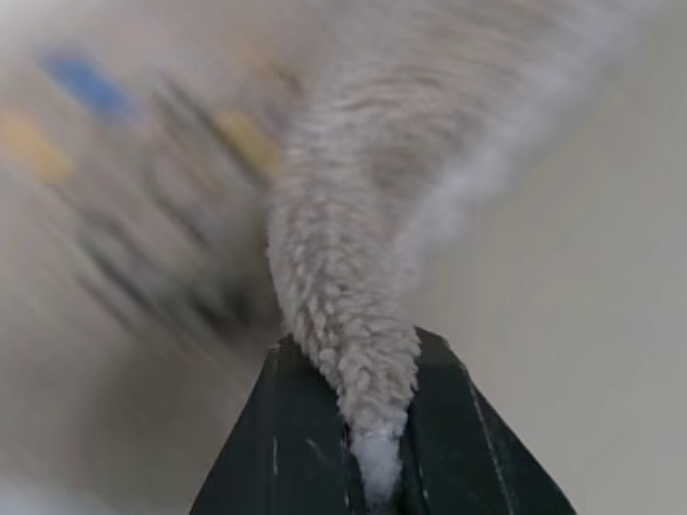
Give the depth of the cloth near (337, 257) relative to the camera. roughly 8.3 cm
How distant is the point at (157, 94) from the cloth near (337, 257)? roughly 7.6 cm
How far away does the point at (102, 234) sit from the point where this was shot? roughly 12.7 cm
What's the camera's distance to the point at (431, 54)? roughly 10.8 cm
